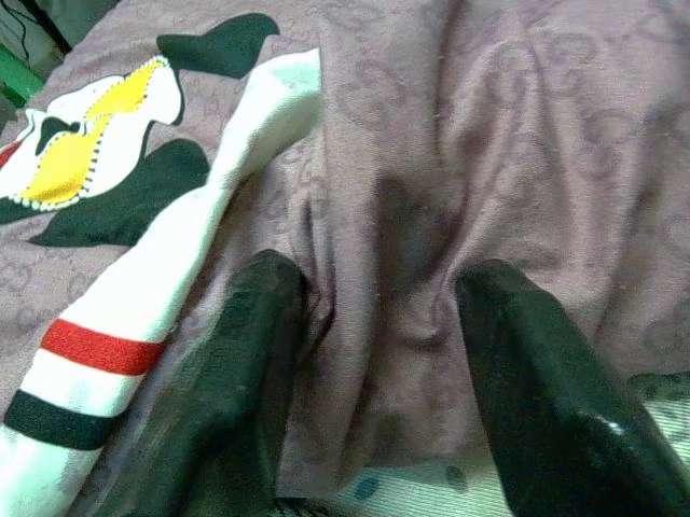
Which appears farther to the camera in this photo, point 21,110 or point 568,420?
point 21,110

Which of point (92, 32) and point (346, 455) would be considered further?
point (92, 32)

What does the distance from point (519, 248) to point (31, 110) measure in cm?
38.2

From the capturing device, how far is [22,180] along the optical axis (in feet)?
0.86

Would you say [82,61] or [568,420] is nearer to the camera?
[568,420]

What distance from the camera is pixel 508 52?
0.359ft

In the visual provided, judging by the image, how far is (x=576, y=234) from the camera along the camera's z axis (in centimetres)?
10.4

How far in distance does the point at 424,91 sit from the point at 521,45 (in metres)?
0.03

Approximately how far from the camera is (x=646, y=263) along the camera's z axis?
0.336 feet

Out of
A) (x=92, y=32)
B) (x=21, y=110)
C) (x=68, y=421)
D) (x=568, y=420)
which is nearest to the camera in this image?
(x=568, y=420)

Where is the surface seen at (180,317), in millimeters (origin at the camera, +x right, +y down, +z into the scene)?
(-37, 14, 99)

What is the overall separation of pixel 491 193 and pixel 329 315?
0.159ft

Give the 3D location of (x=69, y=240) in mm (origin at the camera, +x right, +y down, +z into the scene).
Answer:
(-122, -7, 195)

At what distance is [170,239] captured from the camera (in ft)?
0.32

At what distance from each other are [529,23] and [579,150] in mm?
38

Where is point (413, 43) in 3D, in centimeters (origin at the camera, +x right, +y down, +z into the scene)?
(1.7, -5.1, 10.5)

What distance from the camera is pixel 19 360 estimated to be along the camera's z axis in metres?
0.14

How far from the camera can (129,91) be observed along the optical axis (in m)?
0.29

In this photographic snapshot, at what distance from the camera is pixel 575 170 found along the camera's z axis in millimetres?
106

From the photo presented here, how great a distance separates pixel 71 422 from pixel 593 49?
0.14m

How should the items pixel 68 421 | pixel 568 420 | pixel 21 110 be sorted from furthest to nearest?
1. pixel 21 110
2. pixel 68 421
3. pixel 568 420

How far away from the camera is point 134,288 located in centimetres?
9.5

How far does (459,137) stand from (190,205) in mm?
65
